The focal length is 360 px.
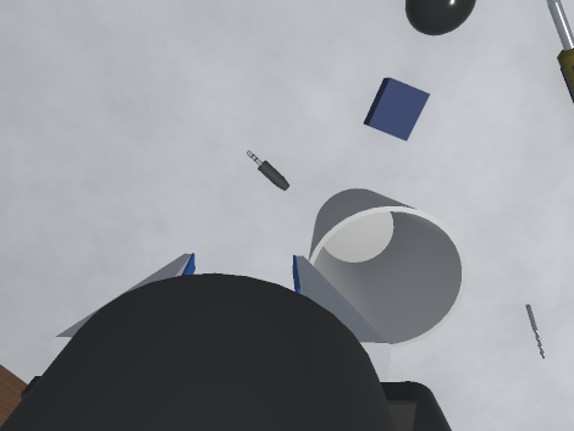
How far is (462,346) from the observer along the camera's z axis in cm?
32.8

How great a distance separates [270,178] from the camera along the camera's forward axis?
0.859 feet

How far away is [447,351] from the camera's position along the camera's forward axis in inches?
12.96

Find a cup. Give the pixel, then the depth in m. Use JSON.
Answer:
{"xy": [390, 263], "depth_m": 0.276}

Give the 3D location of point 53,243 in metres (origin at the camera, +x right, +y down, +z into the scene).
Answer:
(-0.191, 0.022, 0.284)

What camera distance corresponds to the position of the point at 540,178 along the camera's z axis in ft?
0.907

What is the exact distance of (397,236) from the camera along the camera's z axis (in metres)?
0.277

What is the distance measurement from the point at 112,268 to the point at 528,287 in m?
0.343

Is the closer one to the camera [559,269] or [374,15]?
[374,15]

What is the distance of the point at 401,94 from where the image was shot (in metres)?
0.237

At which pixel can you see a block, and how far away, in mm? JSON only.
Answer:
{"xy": [396, 108], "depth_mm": 240}

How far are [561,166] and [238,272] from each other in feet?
0.850

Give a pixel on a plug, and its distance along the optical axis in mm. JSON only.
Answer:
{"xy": [270, 172], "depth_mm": 259}

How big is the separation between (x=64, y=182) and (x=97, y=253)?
2.47 inches

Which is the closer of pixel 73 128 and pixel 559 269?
pixel 73 128

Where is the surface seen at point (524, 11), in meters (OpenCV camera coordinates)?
(0.158, -0.136, 0.235)

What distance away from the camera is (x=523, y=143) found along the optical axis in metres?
0.267

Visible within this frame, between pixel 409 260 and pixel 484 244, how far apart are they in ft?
0.259

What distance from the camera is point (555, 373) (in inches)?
13.38
